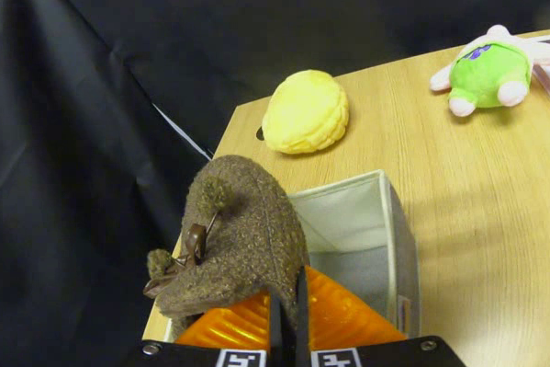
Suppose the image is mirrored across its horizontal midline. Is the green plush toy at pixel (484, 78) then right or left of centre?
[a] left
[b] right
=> [b] right
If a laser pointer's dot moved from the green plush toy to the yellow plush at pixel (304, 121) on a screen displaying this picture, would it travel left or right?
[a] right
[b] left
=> [b] left
